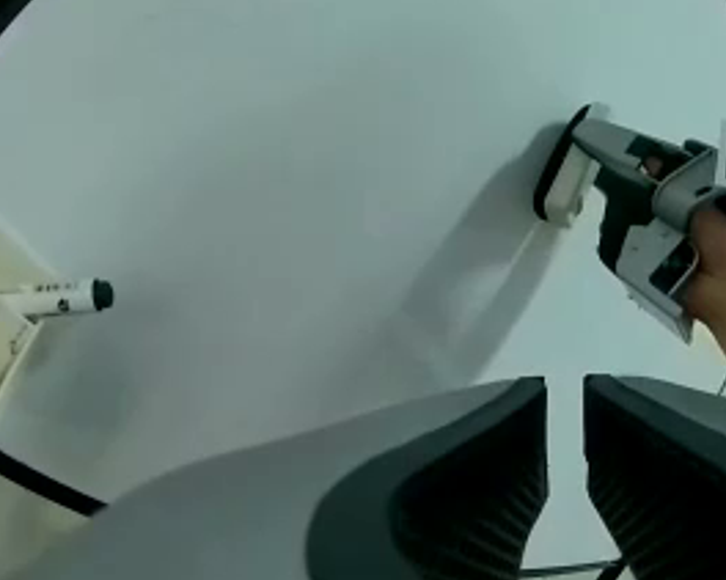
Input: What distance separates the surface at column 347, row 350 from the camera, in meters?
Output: Approximately 0.336 m.
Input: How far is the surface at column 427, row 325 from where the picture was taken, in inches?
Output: 13.9 in.
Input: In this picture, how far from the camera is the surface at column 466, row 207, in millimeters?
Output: That's 325 mm.
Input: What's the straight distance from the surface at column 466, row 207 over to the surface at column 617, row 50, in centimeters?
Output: Roughly 23.6 cm.
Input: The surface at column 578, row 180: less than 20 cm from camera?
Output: no
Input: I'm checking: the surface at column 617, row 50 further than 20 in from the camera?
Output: no
